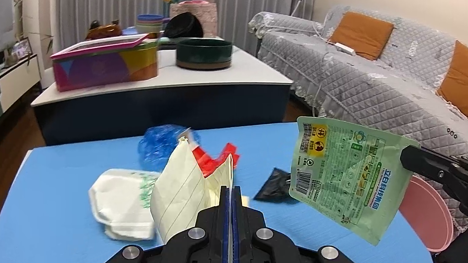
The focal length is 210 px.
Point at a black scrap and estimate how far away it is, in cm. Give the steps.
Position in the image: (273, 190)
Edges: (275, 203), (279, 168)
Span in pixels = √((279 − 275)² + (203 − 168)²) = 35 px
Physical span ≈ 5.3 cm
Depth = focal length × physical span ÷ span in pixels = 210 × 5.3 ÷ 35 = 31.8 cm
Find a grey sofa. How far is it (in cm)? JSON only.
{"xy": [384, 81], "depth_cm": 67.0}
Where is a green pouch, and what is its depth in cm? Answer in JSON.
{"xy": [343, 177], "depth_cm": 17.1}
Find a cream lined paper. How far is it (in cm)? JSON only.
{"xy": [180, 187], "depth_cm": 12.1}
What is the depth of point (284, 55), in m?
1.365
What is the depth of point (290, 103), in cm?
137.9
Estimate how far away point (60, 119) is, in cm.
33.1
